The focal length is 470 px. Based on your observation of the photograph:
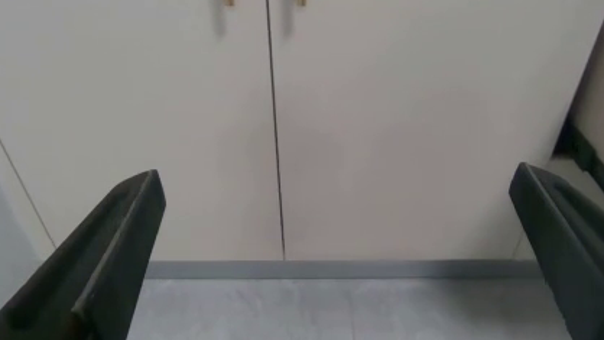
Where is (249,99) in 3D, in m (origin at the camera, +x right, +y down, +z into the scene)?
(-0.072, -0.097, 0.650)

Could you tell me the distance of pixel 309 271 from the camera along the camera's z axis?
941 millimetres

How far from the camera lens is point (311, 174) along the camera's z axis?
0.733 meters

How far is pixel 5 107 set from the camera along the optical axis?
2.126ft

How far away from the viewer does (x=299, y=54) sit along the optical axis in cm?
61.2

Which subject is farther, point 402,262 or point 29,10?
point 402,262

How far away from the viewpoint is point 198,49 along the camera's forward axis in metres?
0.606

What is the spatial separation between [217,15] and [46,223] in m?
0.476

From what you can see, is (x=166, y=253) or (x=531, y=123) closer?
(x=531, y=123)

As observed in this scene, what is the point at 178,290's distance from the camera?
3.070ft

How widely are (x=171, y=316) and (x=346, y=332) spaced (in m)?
0.342

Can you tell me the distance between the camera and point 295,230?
809 mm

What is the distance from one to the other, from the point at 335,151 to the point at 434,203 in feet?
0.651

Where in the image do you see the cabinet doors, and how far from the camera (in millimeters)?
[281, 65], 622 millimeters

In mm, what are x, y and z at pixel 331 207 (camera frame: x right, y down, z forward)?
(50, 63, 776)

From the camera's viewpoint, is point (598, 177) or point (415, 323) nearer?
point (598, 177)

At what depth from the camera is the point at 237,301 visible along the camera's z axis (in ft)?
3.002

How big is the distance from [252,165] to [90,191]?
26.4cm
